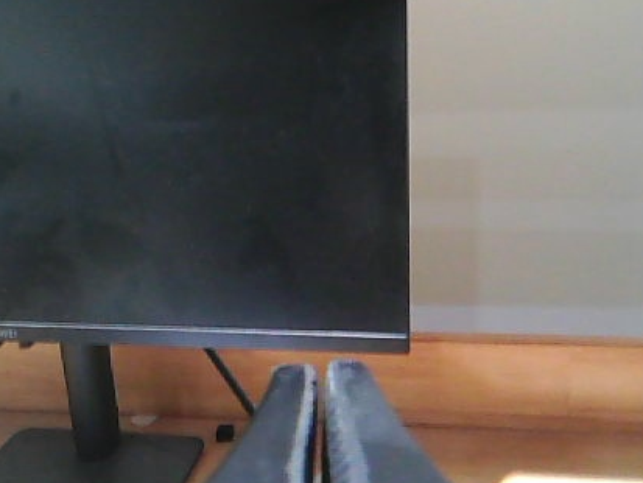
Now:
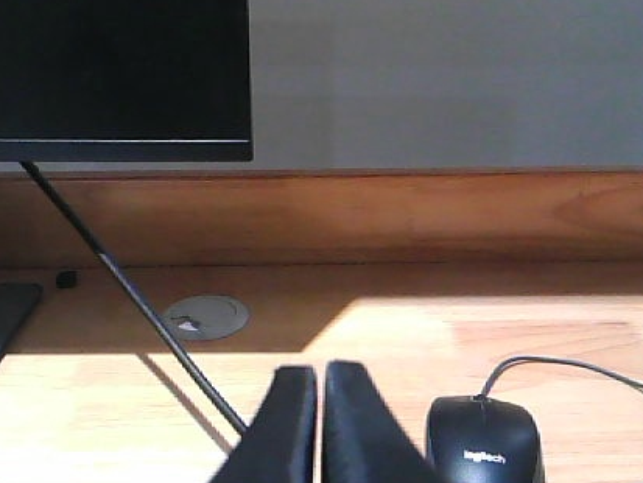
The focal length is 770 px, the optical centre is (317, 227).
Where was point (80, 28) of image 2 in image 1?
[256, 234]
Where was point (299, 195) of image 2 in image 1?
[451, 359]
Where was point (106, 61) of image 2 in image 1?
[278, 262]
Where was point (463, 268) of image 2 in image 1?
[624, 443]
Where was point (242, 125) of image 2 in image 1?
[401, 321]
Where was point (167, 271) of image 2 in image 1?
hidden
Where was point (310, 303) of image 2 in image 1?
[462, 475]
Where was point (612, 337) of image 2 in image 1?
out of view
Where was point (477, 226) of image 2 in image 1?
[639, 399]
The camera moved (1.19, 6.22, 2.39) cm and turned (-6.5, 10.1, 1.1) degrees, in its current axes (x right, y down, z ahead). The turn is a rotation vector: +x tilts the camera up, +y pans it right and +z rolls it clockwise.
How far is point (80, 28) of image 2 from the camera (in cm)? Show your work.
In image 1: (256, 234)
Lens distortion: small
With the camera's turn undone = (256, 234) rotated by (6.5, -10.1, -1.1) degrees = (114, 148)
Shift in y = 148 - 28 = 120 px
Pixels from centre = 148 - 227 = -79 px
Depth = (focal length * move down - pixels from centre * move ahead) / shift = (770 * 6.22 - (-79) * 2.39) / 120 = (4789.4 - (-188.81)) / 120 = 4978.21 / 120 = 41.5 cm
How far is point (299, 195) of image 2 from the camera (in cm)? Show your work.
In image 1: (451, 359)
Lens distortion: small
With the camera's turn undone = (451, 359) rotated by (6.5, -10.1, -1.1) degrees = (315, 268)
Shift in y = 268 - 195 = 73 px
Pixels from centre = 268 - 227 = 41 px
Depth = (focal length * move down - pixels from centre * move ahead) / shift = (770 * 6.22 - 41 * 2.39) / 73 = (4789.4 - 97.99) / 73 = 4691.41 / 73 = 64.3 cm
